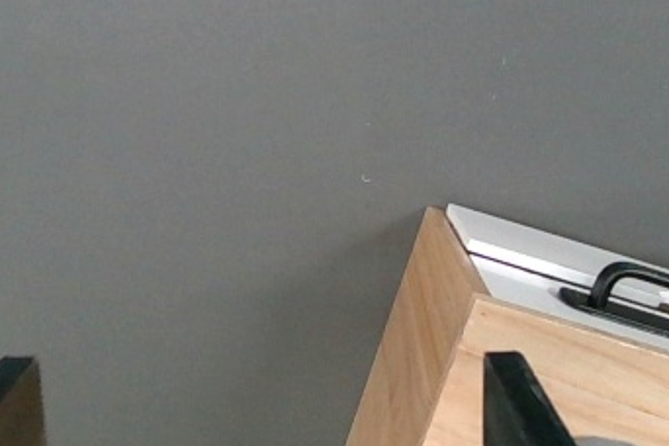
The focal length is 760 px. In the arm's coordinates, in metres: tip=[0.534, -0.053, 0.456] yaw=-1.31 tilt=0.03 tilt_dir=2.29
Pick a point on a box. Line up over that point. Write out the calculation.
Box: pixel (640, 405)
Where the gripper would land: (317, 136)
Offset right in the image ≈ 0.185 m
Offset up in the image ≈ -0.131 m
Image right, in the arm's axes = (cos(yaw), sin(yaw)) = (cos(-1.31), sin(-1.31)) = (0.258, -0.966)
Image up, in the arm's axes = (-sin(yaw), cos(yaw)) = (0.966, 0.258)
Move = offset right × image right + offset up × image up = 0.185 × (0.258, -0.966) + (-0.131) × (0.966, 0.258) = (-0.079, -0.213) m
Goal = tip + move = (0.534, -0.053) + (-0.079, -0.213) = (0.455, -0.266) m
Length of the move = √((-0.079)² + (-0.213)²) = 0.227 m
Lined up before moving (within 0.02 m)? 0.227 ≥ 0.02, so no
